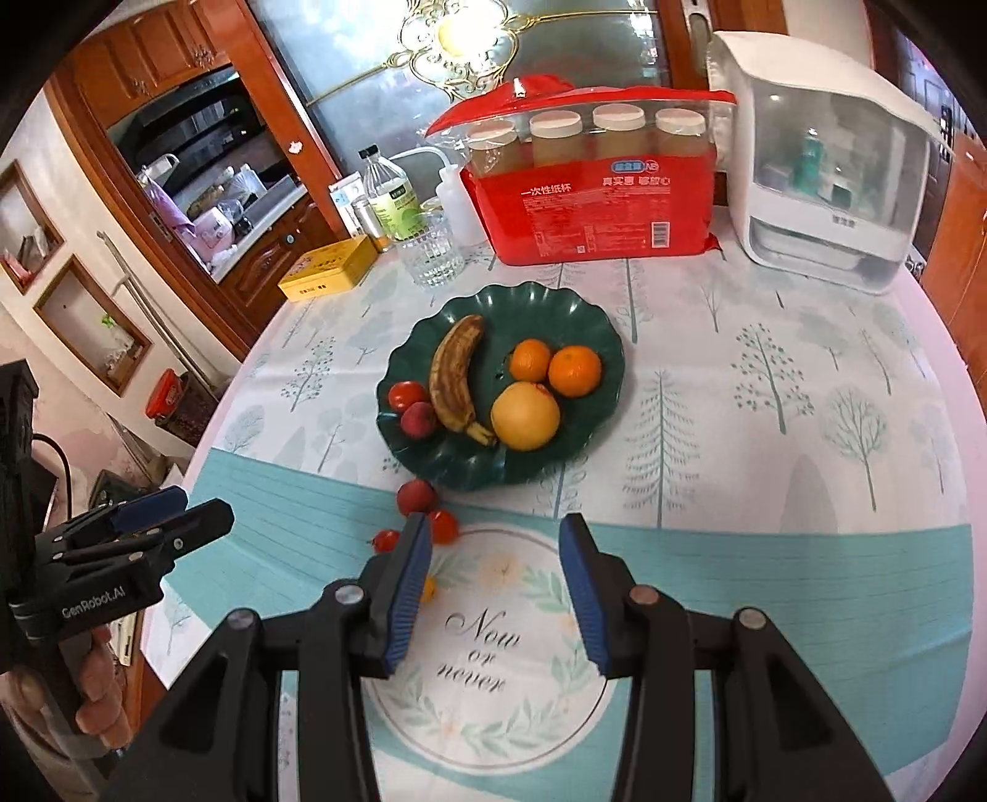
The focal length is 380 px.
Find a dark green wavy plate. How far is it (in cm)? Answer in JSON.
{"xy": [560, 318], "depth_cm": 37.6}
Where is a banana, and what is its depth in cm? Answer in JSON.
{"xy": [450, 363], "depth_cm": 34.6}
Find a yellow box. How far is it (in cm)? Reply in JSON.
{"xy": [334, 268], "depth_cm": 54.1}
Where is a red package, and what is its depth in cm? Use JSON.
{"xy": [642, 202], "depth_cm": 33.8}
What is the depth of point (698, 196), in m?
0.314
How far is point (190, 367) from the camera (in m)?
1.168
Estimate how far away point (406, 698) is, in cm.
23.1
